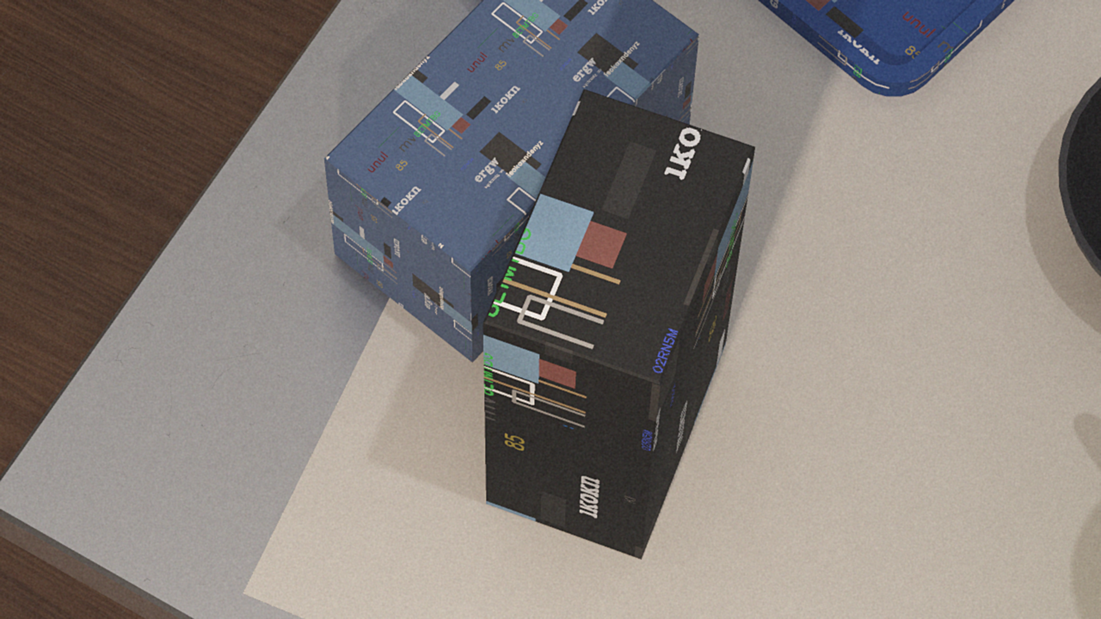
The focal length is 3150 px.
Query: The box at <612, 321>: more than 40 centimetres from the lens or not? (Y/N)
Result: Y
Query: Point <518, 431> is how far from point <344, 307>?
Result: around 13.3 centimetres
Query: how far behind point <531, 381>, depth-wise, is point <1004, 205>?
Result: around 17.1 centimetres
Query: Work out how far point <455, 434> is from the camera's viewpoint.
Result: around 116.6 centimetres
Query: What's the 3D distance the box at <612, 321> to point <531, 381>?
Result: around 4.3 centimetres
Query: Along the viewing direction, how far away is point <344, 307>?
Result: around 118.8 centimetres
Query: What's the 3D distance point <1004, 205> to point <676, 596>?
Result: around 20.5 centimetres
